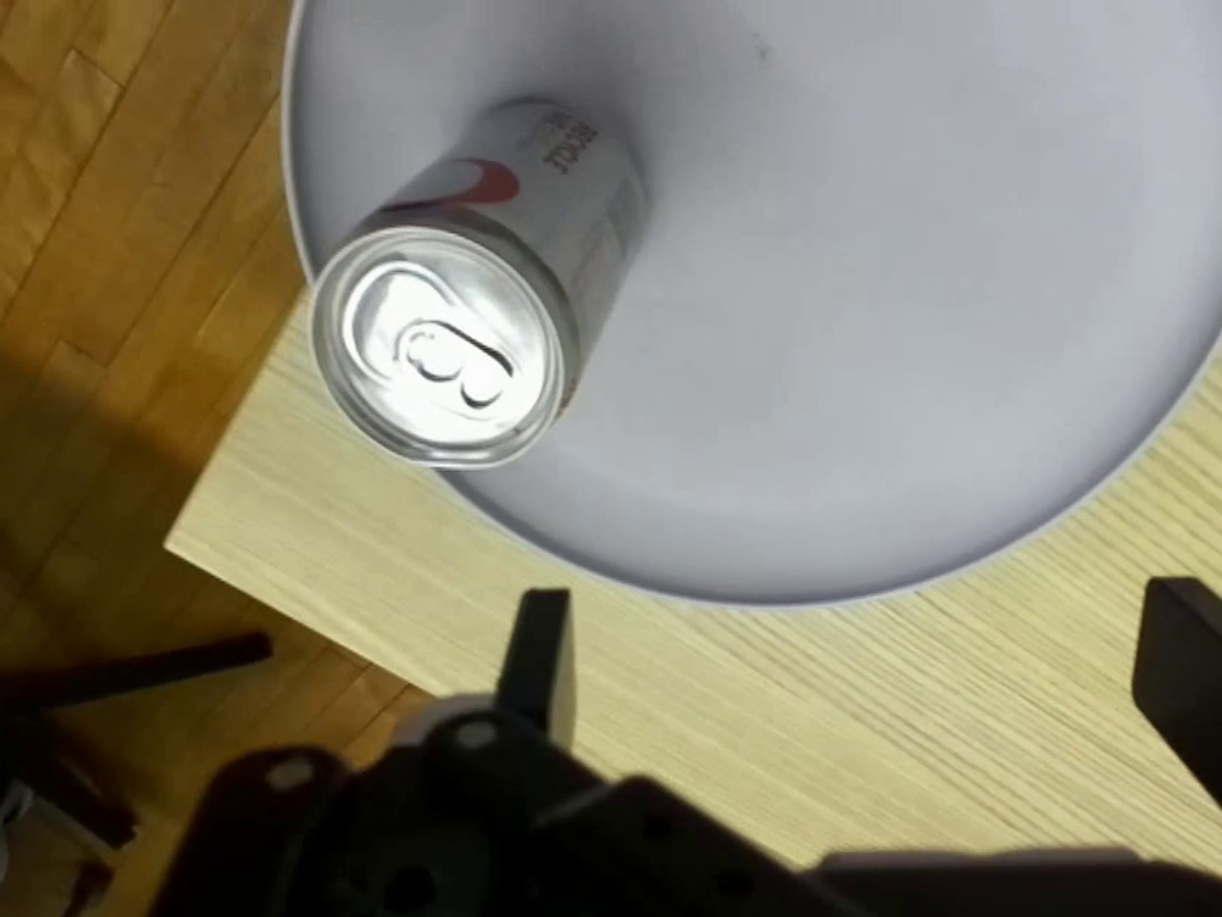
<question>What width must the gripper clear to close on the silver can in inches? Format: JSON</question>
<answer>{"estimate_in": 2.1}</answer>
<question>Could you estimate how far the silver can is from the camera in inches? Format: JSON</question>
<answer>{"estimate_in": 8.2}</answer>
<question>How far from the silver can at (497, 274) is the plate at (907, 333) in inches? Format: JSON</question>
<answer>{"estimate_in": 5.8}</answer>
